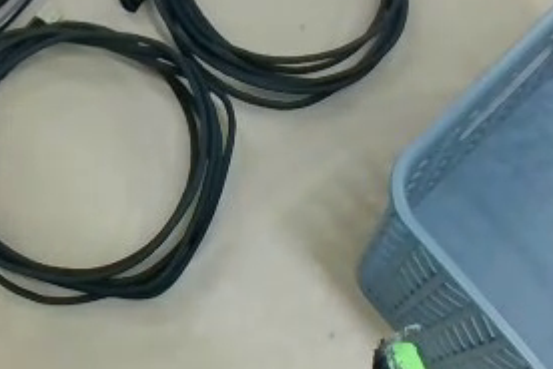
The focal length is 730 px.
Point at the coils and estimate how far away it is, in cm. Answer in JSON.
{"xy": [81, 155], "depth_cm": 40.9}
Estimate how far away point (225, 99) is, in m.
0.409
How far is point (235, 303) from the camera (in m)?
0.374
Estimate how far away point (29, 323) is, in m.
0.373
